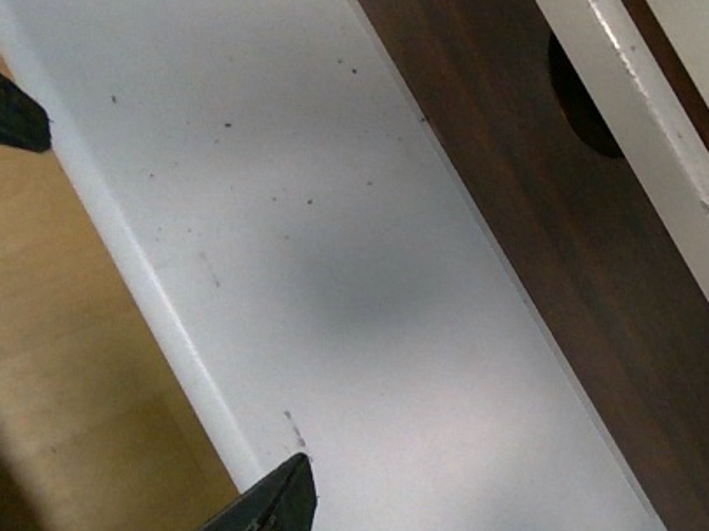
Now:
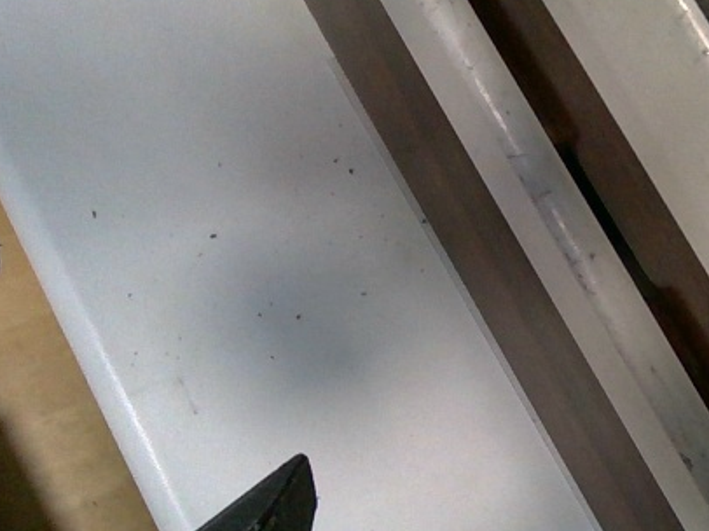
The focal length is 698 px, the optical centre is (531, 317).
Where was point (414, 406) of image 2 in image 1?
[418, 285]
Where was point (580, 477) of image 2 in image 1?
[569, 347]
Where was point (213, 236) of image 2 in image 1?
[228, 125]
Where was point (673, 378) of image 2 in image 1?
[693, 145]
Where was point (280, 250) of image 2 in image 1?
[291, 141]
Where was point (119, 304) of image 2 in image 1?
[141, 184]
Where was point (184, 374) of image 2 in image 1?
[205, 250]
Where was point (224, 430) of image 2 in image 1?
[245, 301]
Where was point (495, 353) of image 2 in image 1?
[489, 241]
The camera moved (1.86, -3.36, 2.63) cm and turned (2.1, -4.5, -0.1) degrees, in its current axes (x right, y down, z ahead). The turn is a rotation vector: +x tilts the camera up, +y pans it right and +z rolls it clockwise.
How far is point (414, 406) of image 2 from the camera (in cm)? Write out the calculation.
Same point in image 1: (418, 285)
Lens distortion: small
Without the rotation = (418, 285) rotated by (-2.1, 4.5, 0.1) degrees = (474, 311)
Shift in y = 311 - 406 = -95 px
Pixels from centre = 311 - 317 = -6 px
Depth = (focal length · move down - pixels from centre · move ahead) / shift = (698 · (-3.36) - (-6) · 2.63) / (-95) = (-2345.28 - (-15.78)) / (-95) = -2329.5 / (-95) = 24.5 cm
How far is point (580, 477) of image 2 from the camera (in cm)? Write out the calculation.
Same point in image 1: (569, 347)
Lens distortion: small
Without the rotation = (569, 347) rotated by (-2.1, 4.5, 0.1) degrees = (624, 373)
Shift in y = 373 - 477 = -104 px
Pixels from centre = 373 - 317 = 56 px
Depth = (focal length · move down - pixels from centre · move ahead) / shift = (698 · (-3.36) - 56 · 2.63) / (-104) = (-2345.28 - 147.28) / (-104) = -2492.56 / (-104) = 24.0 cm
